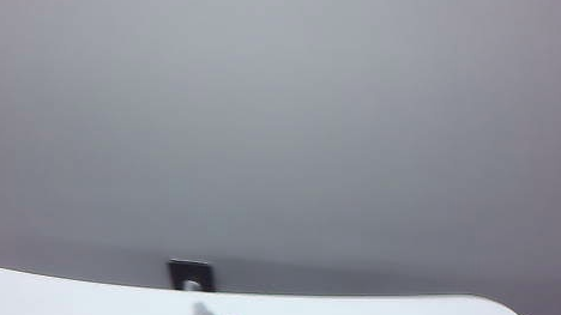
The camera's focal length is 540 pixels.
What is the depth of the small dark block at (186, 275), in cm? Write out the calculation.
Real size ≈ 9.2 cm
Edge pixels: (168, 274), (215, 277)
Size in pixels = √((215 - 168)² + (277 - 274)²) = 47 px
Depth = focal length × real size / size in pixels = 540 × 9.2 / 47 = 105.7 cm
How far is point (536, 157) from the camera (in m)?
0.757
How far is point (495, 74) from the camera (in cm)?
72.7
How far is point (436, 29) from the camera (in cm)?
72.4
